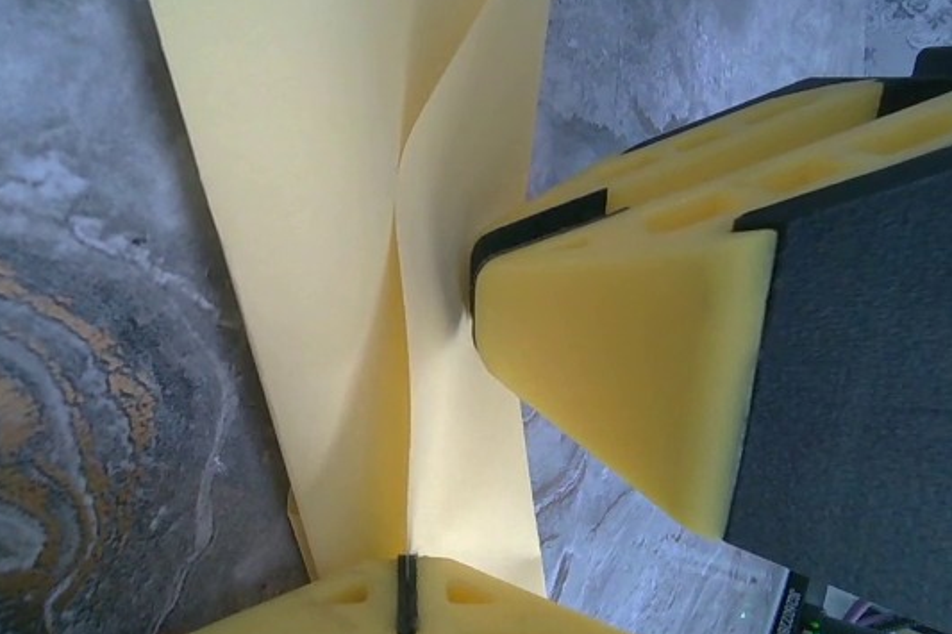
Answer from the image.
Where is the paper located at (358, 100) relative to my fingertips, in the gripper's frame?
0.006 m left, 0.060 m up, 0.023 m forward
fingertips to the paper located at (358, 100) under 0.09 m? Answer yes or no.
yes
